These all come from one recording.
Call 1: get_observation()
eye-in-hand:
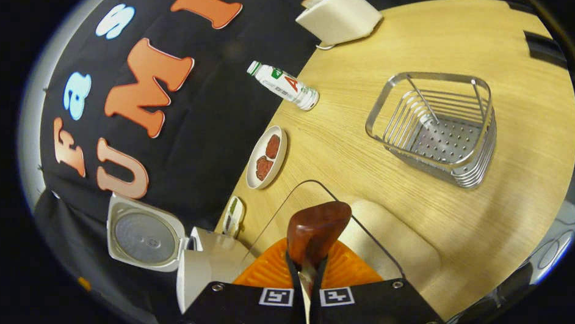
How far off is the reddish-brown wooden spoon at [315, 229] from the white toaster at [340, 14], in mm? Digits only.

476

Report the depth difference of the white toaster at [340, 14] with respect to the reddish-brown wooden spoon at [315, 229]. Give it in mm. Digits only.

222

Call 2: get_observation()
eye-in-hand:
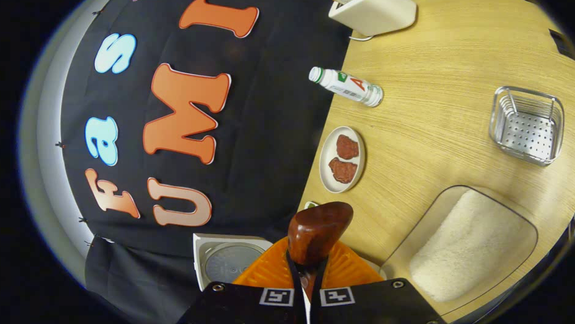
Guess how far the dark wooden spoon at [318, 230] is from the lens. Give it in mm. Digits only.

86

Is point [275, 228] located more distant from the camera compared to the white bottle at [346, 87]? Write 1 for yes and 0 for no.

1

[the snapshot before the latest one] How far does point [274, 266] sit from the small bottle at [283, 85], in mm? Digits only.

412

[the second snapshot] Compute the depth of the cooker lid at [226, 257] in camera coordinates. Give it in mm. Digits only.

410

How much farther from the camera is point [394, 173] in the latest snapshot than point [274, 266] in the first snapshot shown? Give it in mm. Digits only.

291

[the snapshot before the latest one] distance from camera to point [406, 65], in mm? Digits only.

248

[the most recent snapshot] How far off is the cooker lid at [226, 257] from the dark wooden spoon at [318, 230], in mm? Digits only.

431

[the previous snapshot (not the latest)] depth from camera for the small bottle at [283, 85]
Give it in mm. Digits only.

412

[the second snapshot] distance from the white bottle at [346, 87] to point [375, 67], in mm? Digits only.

179

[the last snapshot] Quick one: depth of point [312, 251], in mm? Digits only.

93

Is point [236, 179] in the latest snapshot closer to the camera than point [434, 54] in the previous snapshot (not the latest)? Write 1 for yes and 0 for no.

0

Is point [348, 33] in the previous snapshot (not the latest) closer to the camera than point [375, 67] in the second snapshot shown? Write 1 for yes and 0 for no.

1

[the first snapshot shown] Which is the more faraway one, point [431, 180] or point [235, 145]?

point [235, 145]

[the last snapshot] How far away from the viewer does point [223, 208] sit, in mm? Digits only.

839

